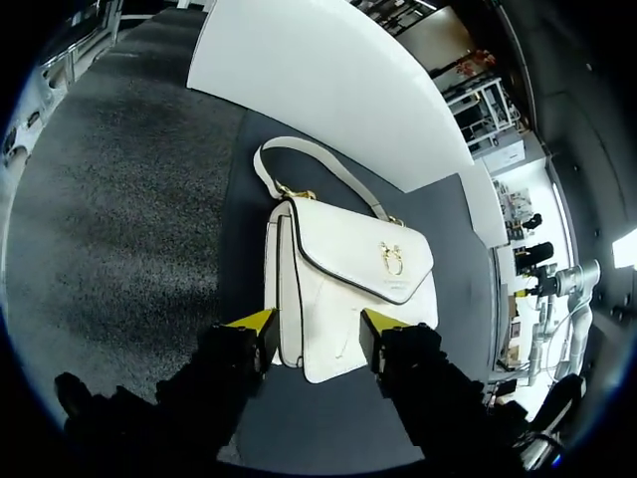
Could you estimate how far the white wall at column 328, row 81 is from the camera? Round it.
16 cm
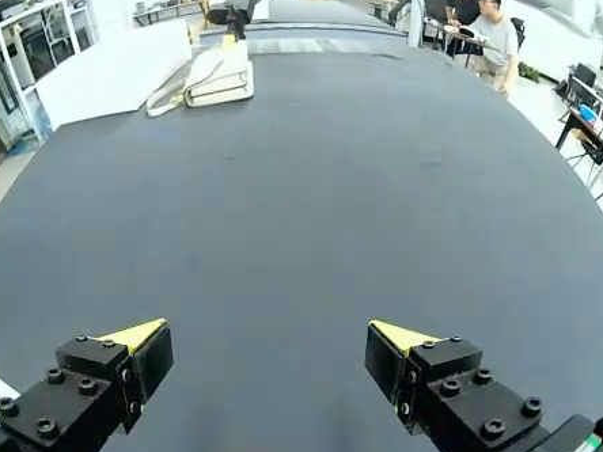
Could you estimate how far the spot at pixel column 209, row 292 is from the camera? Round it.
27 cm
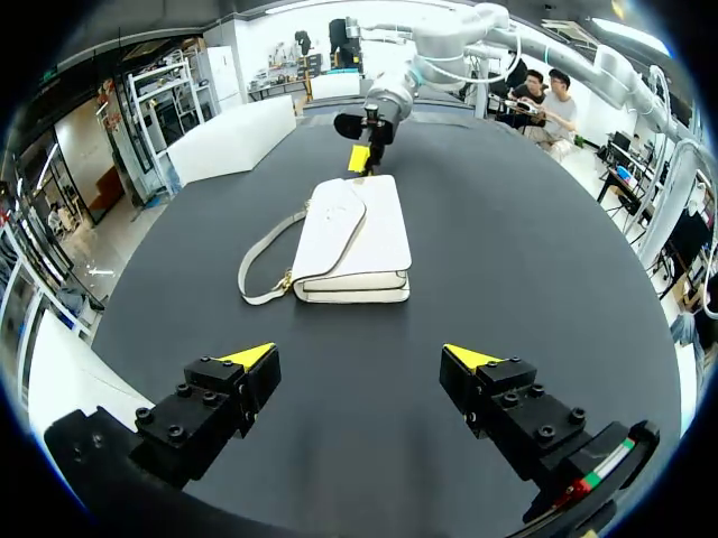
Could you estimate how far the bag at column 353, row 242 is from the camera? Round it.
28 cm
